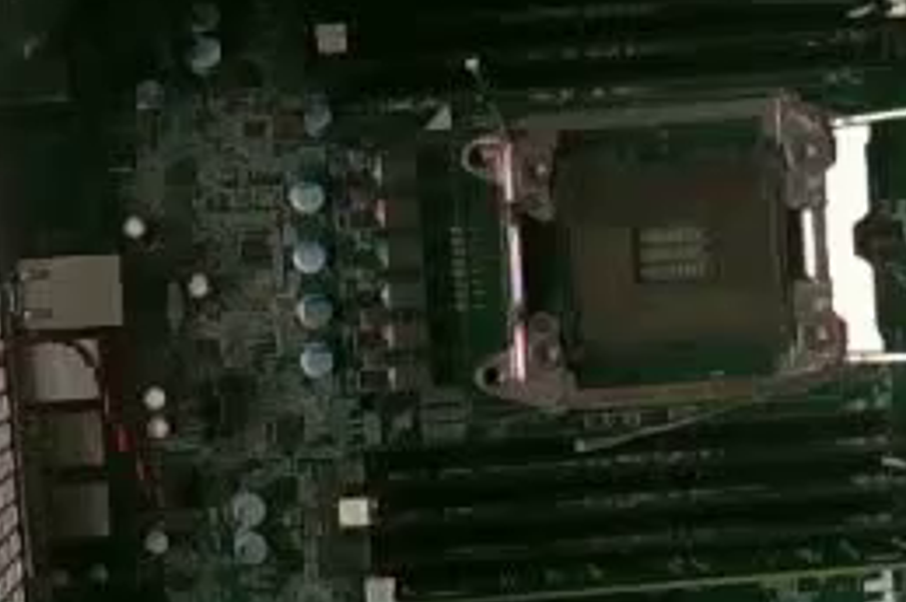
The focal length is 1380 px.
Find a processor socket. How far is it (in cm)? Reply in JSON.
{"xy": [659, 232], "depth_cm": 35.0}
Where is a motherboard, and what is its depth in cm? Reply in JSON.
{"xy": [620, 348], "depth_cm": 35.1}
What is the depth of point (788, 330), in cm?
35.1
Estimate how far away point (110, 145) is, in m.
0.349
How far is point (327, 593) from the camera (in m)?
0.353
